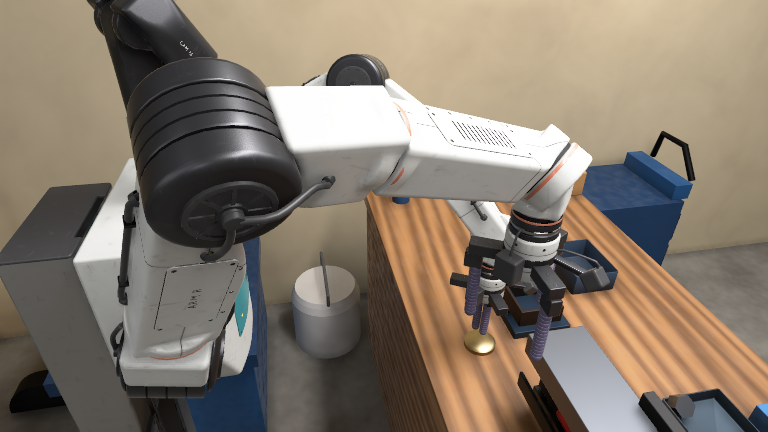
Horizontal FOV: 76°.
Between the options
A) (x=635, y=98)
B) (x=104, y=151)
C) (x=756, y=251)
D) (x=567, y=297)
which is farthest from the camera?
(x=756, y=251)

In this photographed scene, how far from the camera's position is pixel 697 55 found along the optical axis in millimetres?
2198

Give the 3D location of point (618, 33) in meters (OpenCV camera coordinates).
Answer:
(0.986, -0.768, 2.067)

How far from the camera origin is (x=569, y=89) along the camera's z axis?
2159 millimetres

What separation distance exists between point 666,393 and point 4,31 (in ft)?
7.119

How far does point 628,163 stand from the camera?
7.625 feet

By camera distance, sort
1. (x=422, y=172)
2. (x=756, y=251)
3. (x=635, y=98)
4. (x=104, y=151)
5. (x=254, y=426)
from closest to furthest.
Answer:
(x=422, y=172) < (x=254, y=426) < (x=104, y=151) < (x=635, y=98) < (x=756, y=251)

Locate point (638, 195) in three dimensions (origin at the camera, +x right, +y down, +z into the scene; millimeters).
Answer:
(1095, -88, 2115)

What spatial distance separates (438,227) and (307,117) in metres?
1.200

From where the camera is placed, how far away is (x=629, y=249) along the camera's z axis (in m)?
1.435

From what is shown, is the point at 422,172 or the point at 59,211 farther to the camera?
the point at 59,211

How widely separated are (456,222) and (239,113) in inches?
50.35

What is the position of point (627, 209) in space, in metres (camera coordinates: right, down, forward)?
(1.007, -0.027, 2.032)

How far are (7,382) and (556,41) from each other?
2683 millimetres

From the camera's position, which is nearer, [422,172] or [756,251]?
[422,172]

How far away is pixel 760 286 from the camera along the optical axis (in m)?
2.616

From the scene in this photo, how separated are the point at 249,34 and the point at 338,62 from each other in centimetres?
108.4

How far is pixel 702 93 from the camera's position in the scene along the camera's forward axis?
7.579 feet

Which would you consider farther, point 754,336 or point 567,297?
point 754,336

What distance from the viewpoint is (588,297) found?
1.256 metres

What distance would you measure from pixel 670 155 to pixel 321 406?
205.9cm

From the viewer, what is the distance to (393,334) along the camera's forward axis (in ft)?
5.062

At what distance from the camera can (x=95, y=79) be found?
5.771 ft
